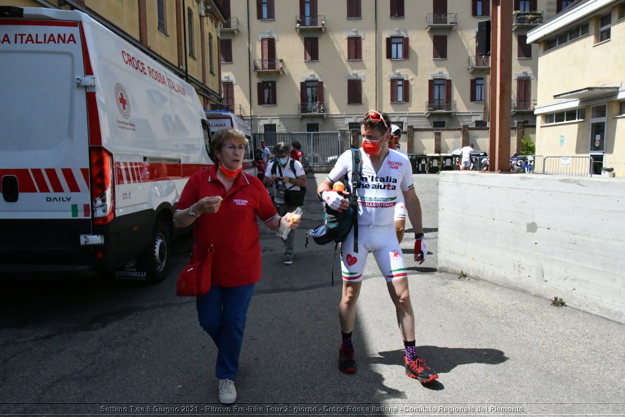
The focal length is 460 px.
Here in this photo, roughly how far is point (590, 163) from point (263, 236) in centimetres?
1472

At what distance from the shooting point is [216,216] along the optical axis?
3.01 meters

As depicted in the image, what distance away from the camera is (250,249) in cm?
309

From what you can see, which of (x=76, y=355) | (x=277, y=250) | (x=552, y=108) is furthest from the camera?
(x=552, y=108)

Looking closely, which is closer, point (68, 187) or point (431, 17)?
point (68, 187)

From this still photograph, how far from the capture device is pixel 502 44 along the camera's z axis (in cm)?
572

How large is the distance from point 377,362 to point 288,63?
37996 millimetres

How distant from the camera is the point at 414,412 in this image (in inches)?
115

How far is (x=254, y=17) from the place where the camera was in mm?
38531

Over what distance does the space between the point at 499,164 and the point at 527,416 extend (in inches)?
137

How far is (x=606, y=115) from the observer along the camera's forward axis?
19484 millimetres

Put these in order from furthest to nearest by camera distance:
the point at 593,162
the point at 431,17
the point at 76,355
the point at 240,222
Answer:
the point at 431,17, the point at 593,162, the point at 76,355, the point at 240,222

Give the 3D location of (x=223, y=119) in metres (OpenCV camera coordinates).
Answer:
(-2.50, -2.48, 12.88)

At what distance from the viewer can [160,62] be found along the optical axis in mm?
15875

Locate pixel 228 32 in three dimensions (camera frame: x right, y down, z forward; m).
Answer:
(-7.01, -14.73, 38.44)

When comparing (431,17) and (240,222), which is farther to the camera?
(431,17)

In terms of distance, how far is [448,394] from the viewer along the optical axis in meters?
3.11

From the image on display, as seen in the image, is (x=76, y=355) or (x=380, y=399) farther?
(x=76, y=355)

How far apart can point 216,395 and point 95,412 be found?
76 cm

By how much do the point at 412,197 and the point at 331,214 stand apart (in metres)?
0.76

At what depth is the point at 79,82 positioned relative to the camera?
4.15 meters

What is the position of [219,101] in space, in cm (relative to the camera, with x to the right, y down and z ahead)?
(-520, -595, 2564)

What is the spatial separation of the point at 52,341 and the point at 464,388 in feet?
11.4
